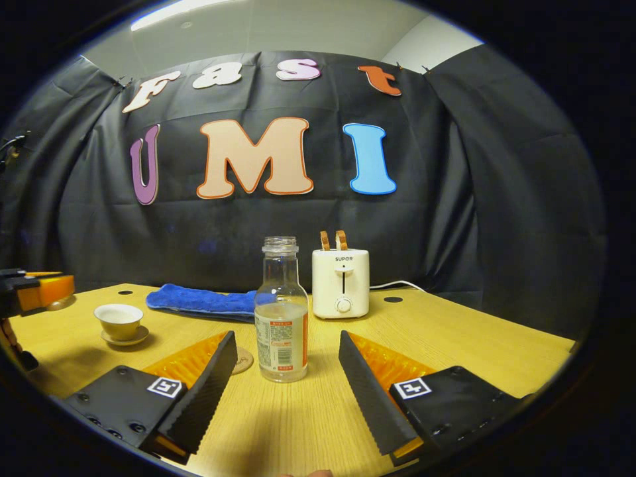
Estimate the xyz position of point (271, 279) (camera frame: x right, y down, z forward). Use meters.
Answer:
(-0.051, 0.051, 0.225)

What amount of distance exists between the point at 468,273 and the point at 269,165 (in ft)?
2.84

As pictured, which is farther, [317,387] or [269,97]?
[269,97]

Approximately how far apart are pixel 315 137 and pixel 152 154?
560 mm

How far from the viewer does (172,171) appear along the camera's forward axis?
1.957 feet

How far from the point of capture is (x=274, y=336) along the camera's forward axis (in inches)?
8.00

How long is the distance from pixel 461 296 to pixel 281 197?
31.23 inches

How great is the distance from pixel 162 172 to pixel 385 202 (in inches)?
31.83

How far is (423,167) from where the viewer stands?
0.69 meters

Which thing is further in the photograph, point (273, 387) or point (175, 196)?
point (175, 196)

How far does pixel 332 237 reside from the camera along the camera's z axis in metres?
0.67

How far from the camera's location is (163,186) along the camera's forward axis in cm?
59.5

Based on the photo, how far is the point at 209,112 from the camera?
0.60 meters

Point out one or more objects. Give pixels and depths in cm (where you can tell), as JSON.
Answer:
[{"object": "wooden table", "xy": [464, 344]}, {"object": "open teacup", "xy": [119, 320]}, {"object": "white toaster", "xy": [340, 283], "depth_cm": 43.6}, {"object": "clear water bottle", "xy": [281, 318]}]

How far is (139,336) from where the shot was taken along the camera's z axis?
0.22m

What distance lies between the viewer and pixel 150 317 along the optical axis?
0.35m

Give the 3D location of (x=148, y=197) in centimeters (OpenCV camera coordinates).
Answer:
(-59.6, -17.6, 56.4)

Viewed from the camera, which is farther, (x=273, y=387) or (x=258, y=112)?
(x=258, y=112)
